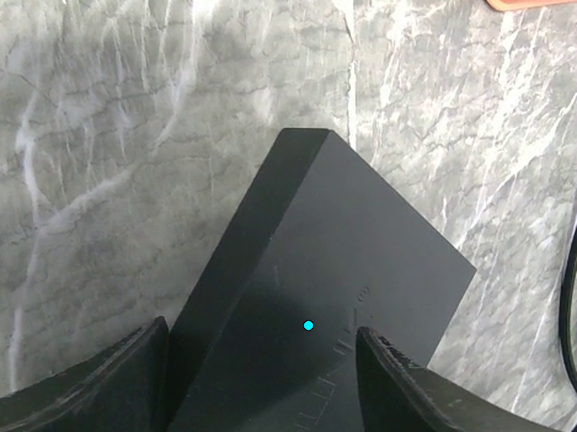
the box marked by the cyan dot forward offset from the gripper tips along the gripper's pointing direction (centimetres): 0.5
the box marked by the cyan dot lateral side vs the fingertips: right
